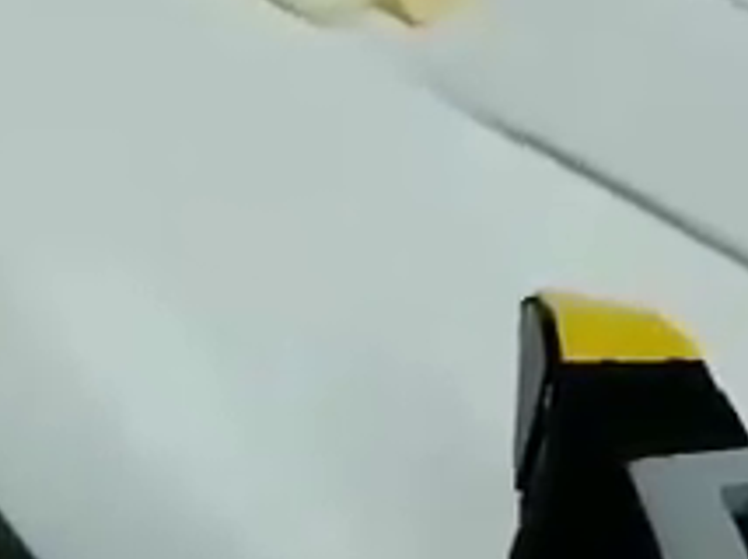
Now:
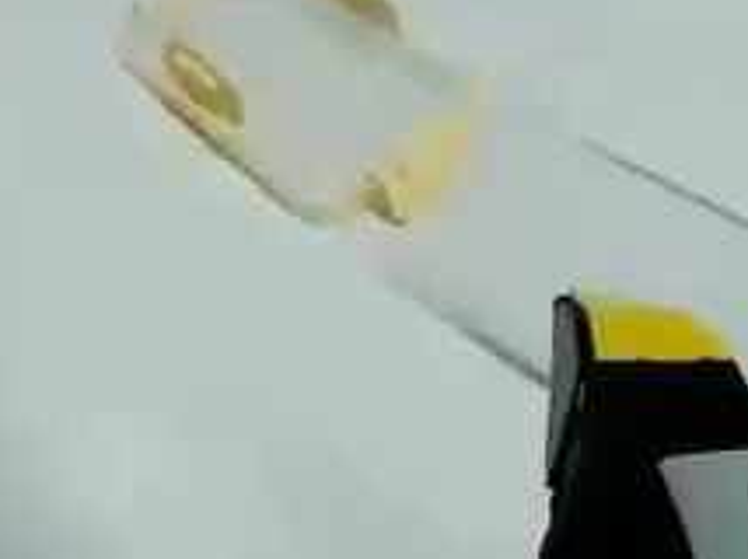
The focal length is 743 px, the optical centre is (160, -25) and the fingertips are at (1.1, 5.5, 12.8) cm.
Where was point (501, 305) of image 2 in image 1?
[523, 102]
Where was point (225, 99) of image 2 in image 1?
out of view
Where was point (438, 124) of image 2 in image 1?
out of view
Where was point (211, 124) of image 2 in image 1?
out of view
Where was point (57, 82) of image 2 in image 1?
out of view
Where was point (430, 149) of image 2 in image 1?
out of view
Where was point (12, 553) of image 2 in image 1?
[16, 428]
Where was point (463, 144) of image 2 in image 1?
out of view
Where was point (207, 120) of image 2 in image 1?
out of view
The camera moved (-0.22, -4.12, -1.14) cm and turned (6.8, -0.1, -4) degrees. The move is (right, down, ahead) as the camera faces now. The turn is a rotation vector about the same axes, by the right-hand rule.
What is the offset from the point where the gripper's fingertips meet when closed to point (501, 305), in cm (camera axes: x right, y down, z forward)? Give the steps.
Match in image 1: (523, 102)
Lens distortion: too large to triangulate
Depth by eye ≈ 22.0 cm
Right of the camera ≈ 11.8 cm
Down from the camera ≈ 11.5 cm
From the fingertips = (right, down, depth) - fingertips = (11.8, 11.5, 22.0) - (1.1, 5.5, 12.8) = (10.7, 6.0, 9.2) cm
If I closed now, would that point be between the fingertips? no
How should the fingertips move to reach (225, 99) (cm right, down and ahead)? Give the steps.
Match in image 1: out of view, so can't triangulate
Depth by eye ≈ 30.7 cm
Right of the camera = (x - centre x) × depth / focal length = (225 - 160) × 30.7 / 743 = 2.7 cm
Down from the camera = (y - centre y) × depth / focal length = (99 - (-25)) × 30.7 / 743 = 5.1 cm
From the fingertips = (right, down, depth) - fingertips = (2.7, 5.1, 30.7) - (1.1, 5.5, 12.8) = (1.6, -0.4, 17.9) cm
If I closed now, would that point be between the fingertips? no
